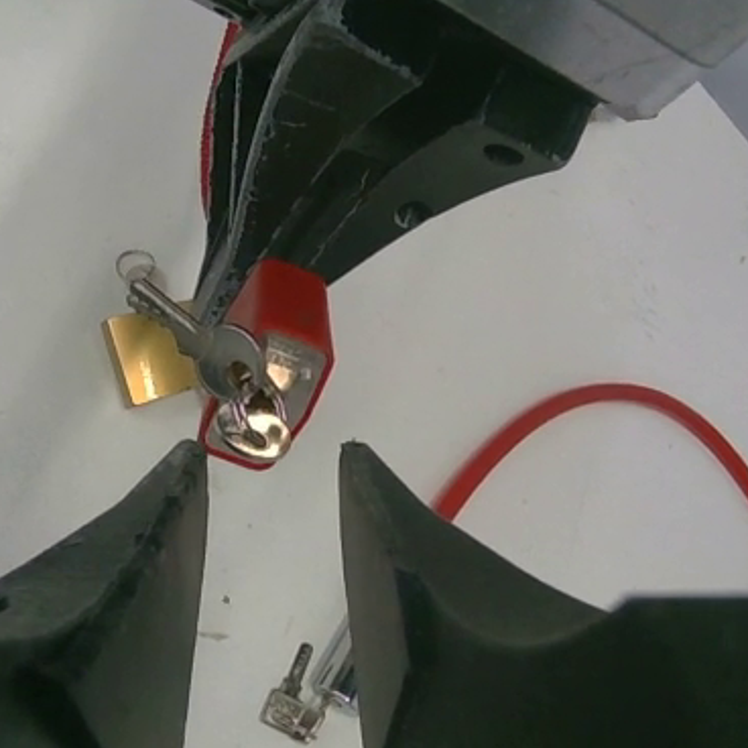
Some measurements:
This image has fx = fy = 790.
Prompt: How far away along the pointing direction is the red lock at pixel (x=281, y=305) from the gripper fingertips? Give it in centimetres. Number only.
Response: 2.9

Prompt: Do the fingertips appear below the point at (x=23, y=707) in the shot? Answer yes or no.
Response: No

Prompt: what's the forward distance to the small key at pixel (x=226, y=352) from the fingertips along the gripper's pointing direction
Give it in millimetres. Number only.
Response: 16

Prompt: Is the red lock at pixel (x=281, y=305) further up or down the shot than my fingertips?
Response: Up

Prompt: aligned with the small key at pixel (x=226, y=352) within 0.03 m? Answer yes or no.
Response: Yes

